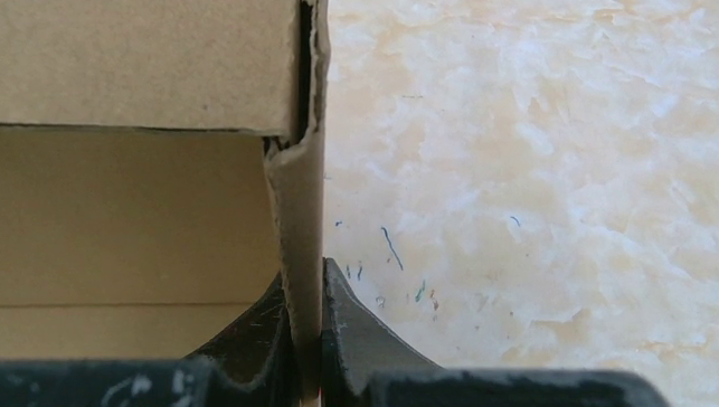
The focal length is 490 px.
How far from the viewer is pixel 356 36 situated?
0.31m

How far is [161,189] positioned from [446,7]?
0.837 feet

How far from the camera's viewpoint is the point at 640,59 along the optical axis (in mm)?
320

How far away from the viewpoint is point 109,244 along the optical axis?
0.17 m

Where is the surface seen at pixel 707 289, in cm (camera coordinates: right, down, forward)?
(16.6, 4.1, 24.2)

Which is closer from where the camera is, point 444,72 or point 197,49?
point 197,49

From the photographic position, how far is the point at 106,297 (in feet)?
0.68

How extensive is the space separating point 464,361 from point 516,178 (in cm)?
10.5

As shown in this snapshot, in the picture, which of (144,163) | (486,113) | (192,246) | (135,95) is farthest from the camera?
(486,113)

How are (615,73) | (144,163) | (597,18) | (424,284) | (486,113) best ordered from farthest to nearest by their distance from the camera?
(597,18)
(615,73)
(486,113)
(424,284)
(144,163)

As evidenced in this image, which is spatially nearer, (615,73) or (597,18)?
(615,73)

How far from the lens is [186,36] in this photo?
6.2cm

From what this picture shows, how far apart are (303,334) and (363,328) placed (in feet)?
0.04

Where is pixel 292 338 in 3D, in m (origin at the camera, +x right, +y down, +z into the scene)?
(-0.012, 0.024, 0.086)

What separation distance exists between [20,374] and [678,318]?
0.27m

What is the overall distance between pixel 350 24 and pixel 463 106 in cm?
9.6

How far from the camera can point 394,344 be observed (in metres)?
0.08

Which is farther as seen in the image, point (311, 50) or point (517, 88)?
point (517, 88)

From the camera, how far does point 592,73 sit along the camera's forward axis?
31.1cm

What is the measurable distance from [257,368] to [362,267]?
0.17 metres

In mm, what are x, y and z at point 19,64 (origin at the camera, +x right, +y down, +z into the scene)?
(-44, -18, 59)

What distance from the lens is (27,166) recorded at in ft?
0.46

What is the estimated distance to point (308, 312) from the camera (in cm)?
8.6
